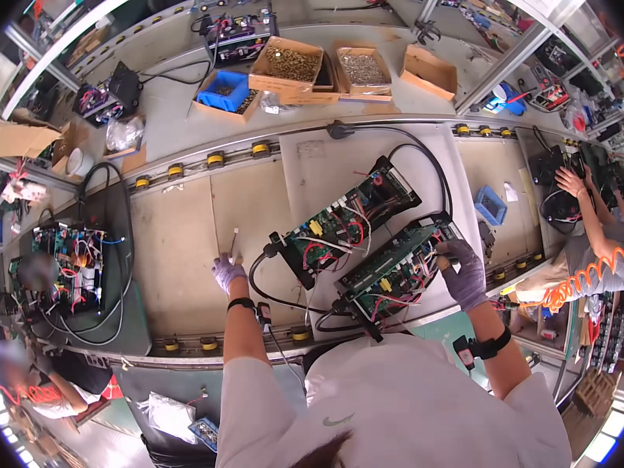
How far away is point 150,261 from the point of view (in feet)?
2.332

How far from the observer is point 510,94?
0.659 m

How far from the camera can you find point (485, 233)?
29.56 inches

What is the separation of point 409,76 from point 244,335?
91.6 centimetres

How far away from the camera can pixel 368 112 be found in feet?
2.222

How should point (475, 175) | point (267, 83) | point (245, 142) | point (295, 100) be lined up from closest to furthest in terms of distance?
point (267, 83) → point (295, 100) → point (245, 142) → point (475, 175)

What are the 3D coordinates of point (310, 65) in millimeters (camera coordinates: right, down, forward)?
(-5, -525, 614)

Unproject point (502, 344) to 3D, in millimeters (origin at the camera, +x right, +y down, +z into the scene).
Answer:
(331, 191, 284)

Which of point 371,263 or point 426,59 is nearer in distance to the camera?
point 371,263

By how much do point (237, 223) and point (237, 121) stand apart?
0.319 metres

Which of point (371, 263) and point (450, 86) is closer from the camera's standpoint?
point (371, 263)

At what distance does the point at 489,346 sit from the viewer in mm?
298

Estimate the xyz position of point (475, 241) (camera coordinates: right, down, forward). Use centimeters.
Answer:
(54.1, 2.4, 66.3)

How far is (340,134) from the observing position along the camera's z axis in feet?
2.044

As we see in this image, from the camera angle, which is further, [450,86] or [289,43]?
[450,86]

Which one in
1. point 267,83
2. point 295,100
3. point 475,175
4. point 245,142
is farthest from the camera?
point 475,175

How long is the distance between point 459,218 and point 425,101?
42.5 centimetres

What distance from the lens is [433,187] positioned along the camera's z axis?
0.674 m

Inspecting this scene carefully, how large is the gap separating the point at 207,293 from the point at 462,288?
68.0cm

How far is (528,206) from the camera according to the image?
0.789m

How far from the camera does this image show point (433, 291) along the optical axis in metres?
0.645

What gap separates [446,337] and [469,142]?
1.327 m

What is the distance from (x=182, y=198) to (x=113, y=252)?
322 mm
